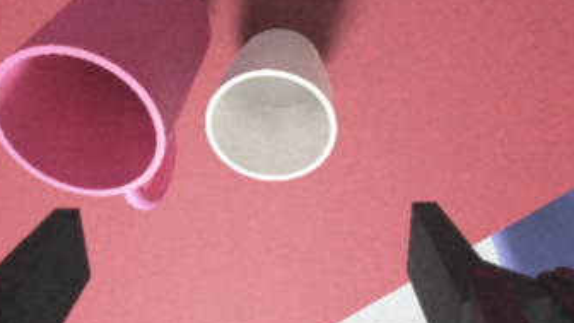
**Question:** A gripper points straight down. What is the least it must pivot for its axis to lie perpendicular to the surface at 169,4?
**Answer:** around 90°

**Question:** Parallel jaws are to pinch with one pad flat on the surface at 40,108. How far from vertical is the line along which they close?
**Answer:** around 90°

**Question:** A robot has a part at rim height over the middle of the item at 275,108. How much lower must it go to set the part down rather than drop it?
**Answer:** around 6 centimetres

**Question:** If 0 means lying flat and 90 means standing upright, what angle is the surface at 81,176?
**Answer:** around 90°

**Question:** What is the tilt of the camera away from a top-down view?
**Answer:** around 37°

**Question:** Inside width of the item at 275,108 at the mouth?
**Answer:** around 6 centimetres

